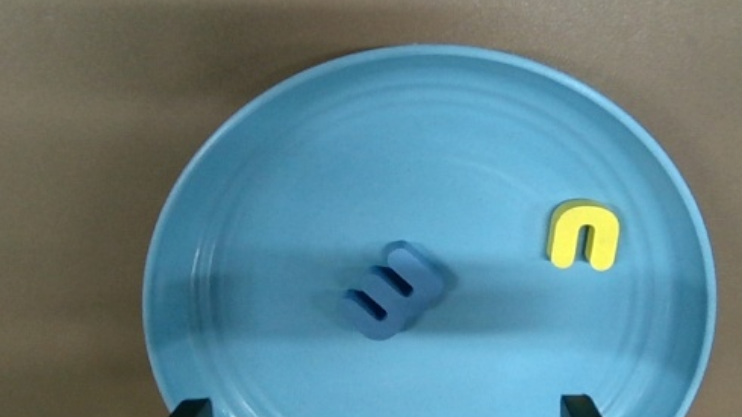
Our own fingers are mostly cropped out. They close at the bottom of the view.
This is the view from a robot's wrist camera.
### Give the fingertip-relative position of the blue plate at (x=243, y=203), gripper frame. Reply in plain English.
Getting the fingertips onto the blue plate at (x=243, y=203) requires moving 0.053 m left, 0.050 m up and 0.046 m forward.

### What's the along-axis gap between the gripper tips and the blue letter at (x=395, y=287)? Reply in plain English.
The remaining forward travel before the fingers are even with the blue letter at (x=395, y=287) is 0.053 m.

